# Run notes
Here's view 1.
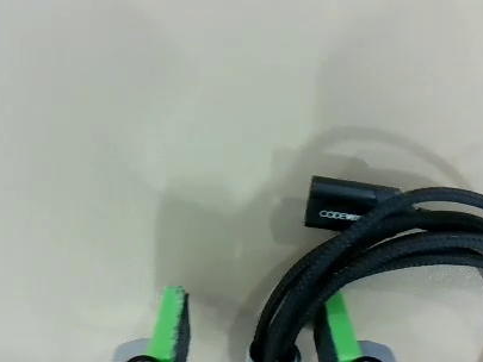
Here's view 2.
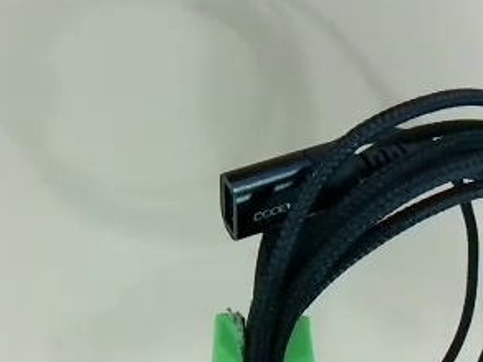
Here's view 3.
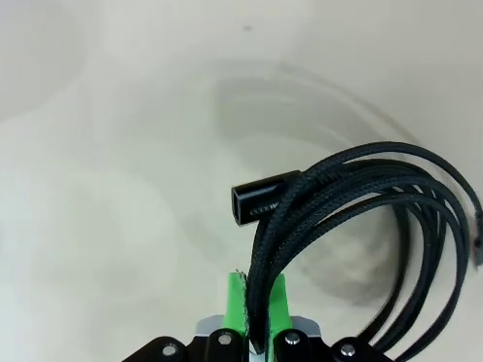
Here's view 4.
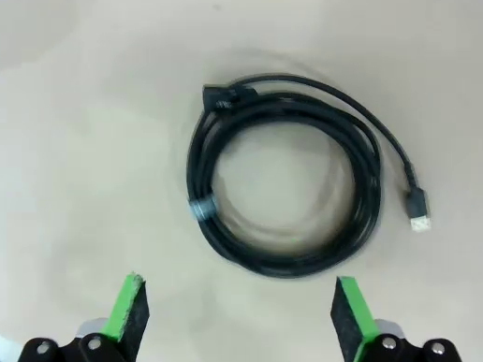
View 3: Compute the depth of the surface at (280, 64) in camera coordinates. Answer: Estimated at 17.3cm.
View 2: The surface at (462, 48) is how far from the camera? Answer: It's about 26.5cm away.
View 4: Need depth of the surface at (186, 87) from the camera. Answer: Somewhere near 20.9cm.
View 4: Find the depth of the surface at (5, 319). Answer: Roughly 35.7cm.
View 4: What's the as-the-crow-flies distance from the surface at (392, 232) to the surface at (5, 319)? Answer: I get 48.2cm.
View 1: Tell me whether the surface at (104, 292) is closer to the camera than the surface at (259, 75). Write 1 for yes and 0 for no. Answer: 0
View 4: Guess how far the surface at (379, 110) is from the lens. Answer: 19.6cm or so.
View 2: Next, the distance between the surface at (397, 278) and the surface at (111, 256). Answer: I get 14.7cm.
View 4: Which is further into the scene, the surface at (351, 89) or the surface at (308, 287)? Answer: My answer is the surface at (308, 287).
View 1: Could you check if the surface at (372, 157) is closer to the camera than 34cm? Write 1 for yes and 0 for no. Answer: 1
